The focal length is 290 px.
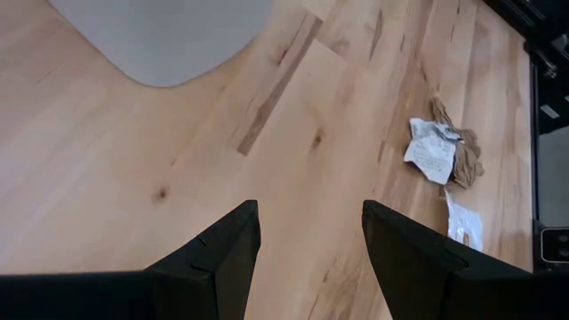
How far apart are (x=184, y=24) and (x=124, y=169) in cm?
14.0

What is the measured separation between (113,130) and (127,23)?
0.095 m

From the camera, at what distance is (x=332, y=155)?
0.275 metres

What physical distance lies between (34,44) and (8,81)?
32 millimetres

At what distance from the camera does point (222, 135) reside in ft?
0.773

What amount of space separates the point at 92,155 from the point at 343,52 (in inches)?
10.44

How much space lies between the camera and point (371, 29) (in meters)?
0.360

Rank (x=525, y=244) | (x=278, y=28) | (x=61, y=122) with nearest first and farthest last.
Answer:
(x=61, y=122) → (x=278, y=28) → (x=525, y=244)

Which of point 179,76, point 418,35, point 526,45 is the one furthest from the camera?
point 526,45

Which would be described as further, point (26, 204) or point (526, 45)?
point (526, 45)

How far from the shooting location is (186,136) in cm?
22.3

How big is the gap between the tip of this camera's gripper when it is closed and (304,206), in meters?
0.138

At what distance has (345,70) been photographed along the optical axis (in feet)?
1.042

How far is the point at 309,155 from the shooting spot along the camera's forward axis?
26.5cm

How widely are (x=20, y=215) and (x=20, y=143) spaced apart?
46 mm

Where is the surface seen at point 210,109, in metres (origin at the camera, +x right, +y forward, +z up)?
(-0.064, 0.238, 0.044)

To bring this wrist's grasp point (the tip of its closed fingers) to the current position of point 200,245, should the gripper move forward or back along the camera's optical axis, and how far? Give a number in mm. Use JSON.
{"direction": "back", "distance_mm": 42}

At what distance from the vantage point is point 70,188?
7.20 inches

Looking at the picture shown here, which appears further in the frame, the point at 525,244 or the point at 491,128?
the point at 491,128

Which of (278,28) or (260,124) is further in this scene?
(278,28)

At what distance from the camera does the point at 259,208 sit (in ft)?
0.754

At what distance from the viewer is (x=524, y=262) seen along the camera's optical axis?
342 millimetres

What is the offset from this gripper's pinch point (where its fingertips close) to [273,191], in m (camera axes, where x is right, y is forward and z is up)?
(-0.021, 0.129, -0.005)

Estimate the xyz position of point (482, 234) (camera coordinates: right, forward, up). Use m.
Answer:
(0.224, 0.327, -0.082)

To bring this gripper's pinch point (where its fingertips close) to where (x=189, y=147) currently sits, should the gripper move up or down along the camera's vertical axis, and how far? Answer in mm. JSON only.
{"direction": "up", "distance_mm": 31}

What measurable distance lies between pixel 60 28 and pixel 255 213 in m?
0.226

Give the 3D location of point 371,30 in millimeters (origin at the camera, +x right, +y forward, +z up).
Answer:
(106, 359, 166)
